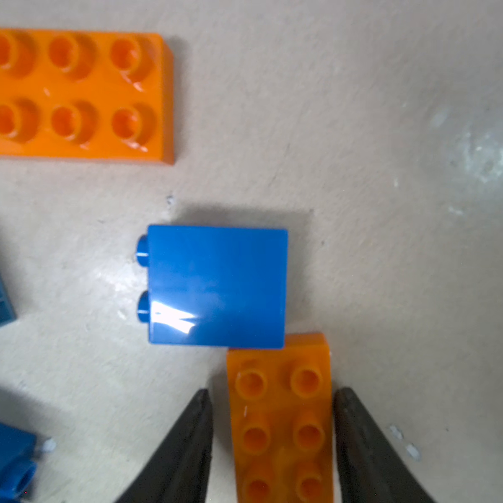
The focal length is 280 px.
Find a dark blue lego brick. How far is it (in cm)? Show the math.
Position in the image: (213, 299)
Edges: (148, 284), (286, 289)
Size in pixels = sqrt((286 - 148)**2 + (289 - 284)**2) = 138 px
Actual size ~ 3.8 cm
Depth = focal length * actual size / size in pixels = 280 * 3.8 / 138 = 7.7 cm
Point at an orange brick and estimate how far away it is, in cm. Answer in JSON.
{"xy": [40, 93], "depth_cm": 7.6}
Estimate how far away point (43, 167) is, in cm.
8.8
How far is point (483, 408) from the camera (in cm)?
9.9
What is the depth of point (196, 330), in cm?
8.0
